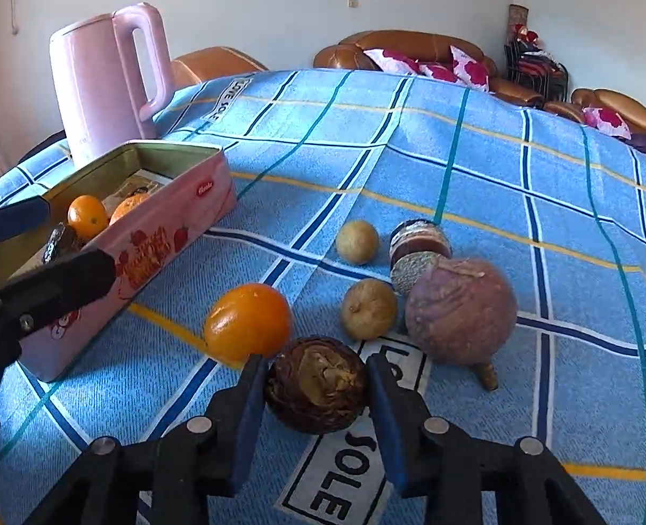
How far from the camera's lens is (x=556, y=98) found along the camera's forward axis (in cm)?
264.6

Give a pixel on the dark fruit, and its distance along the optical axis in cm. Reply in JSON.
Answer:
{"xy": [317, 382], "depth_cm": 10.4}

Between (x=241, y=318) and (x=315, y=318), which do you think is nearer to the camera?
(x=241, y=318)

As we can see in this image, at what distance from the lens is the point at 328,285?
0.179 metres

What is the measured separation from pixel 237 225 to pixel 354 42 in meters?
2.563

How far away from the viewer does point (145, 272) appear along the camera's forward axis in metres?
0.183

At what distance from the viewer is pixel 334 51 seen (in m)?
2.090

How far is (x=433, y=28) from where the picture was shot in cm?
248.4

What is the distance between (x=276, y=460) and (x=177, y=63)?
57.37 inches

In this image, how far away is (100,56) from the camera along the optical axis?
0.931 ft

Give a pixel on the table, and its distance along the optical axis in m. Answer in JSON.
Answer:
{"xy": [550, 209], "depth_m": 0.233}

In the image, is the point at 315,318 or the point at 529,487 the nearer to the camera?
the point at 529,487

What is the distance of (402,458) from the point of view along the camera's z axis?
64mm

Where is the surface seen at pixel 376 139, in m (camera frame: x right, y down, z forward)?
(0.054, -0.123, 0.309)

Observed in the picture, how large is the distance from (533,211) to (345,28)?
8.872ft

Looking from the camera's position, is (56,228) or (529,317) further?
(56,228)

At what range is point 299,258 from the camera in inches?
7.76

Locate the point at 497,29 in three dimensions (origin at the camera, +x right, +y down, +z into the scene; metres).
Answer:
(2.090, -2.808, 2.759)

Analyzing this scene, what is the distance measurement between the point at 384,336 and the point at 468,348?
48 millimetres
